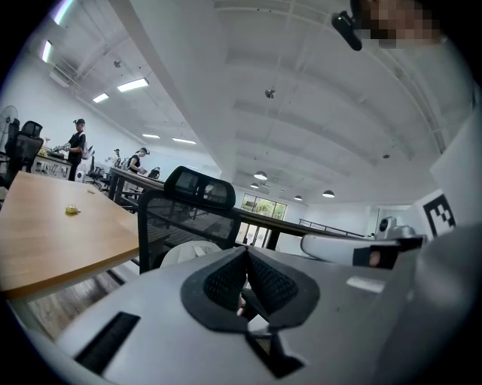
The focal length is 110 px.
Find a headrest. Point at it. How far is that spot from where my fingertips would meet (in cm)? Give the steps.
Where the fingertips would meet: pixel (250, 243), depth ≈ 11.0 cm
Headrest: pixel (198, 186), depth ≈ 56.3 cm
Ahead = object depth - fingertip depth = 56.3 - 11.0 = 45.3 cm
Right of the fingertips ≈ -23.5 cm
Down from the fingertips ≈ -7.8 cm
Distance = √(ahead² + right² + down²) = √(45.3² + (-23.5)² + (-7.8)²) = 51.6 cm
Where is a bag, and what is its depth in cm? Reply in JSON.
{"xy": [190, 253], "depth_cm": 36.5}
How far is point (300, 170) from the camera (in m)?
5.191
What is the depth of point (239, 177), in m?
6.462
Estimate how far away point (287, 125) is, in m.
3.108
